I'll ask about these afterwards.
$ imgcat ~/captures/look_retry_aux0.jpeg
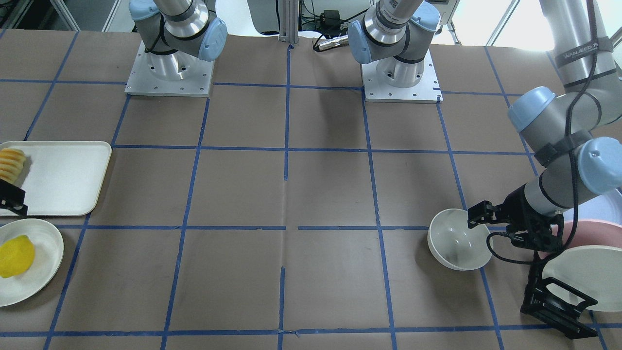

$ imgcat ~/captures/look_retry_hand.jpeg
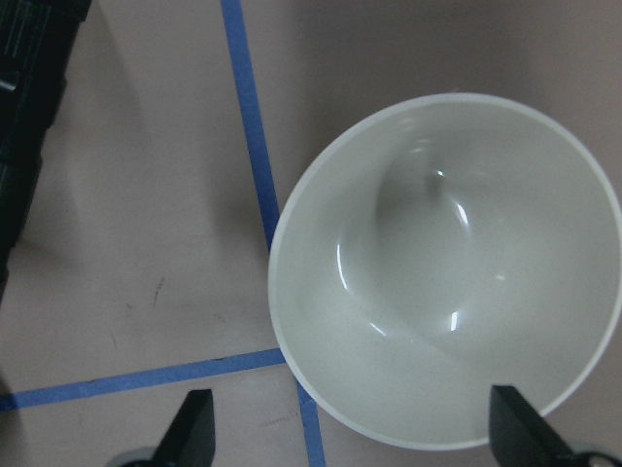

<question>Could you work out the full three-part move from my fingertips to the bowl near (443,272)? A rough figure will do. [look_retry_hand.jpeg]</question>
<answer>Move the gripper 6 centimetres right, 3 centimetres up and 10 centimetres forward.</answer>
